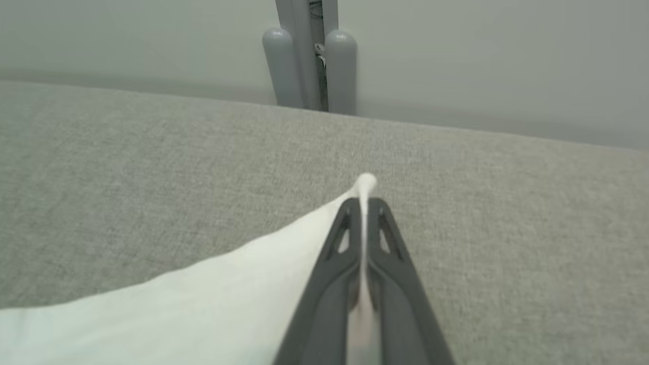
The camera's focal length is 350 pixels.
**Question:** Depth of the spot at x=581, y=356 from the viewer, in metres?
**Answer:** Approximately 0.102 m.

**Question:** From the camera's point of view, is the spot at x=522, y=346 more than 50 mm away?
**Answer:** Yes.

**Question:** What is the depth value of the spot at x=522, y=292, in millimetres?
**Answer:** Approximately 119 mm.

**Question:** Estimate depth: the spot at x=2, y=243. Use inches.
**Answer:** Approximately 6.3 in.

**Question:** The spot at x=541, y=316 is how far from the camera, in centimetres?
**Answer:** That's 11.2 cm.

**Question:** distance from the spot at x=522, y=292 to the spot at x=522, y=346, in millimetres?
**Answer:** About 20 mm apart.

